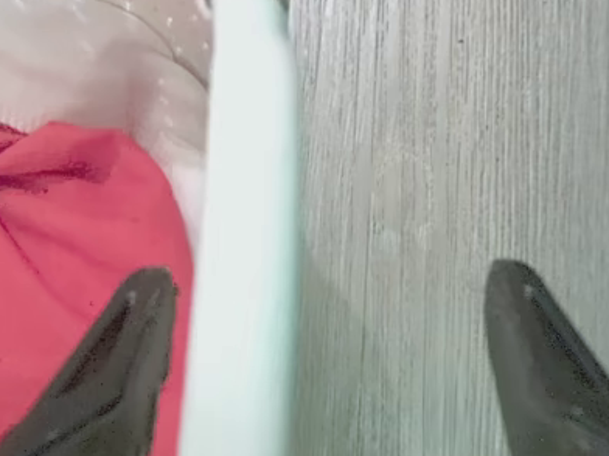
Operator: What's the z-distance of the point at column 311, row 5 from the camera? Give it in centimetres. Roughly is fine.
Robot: 23 centimetres.
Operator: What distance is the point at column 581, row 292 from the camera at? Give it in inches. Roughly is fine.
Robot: 9 inches.
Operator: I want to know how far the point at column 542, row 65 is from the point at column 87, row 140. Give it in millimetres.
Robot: 135 millimetres.
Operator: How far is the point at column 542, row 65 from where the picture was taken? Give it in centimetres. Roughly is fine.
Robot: 23 centimetres.
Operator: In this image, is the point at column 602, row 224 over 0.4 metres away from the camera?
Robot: No.
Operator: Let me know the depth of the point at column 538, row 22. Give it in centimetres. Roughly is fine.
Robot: 23 centimetres.
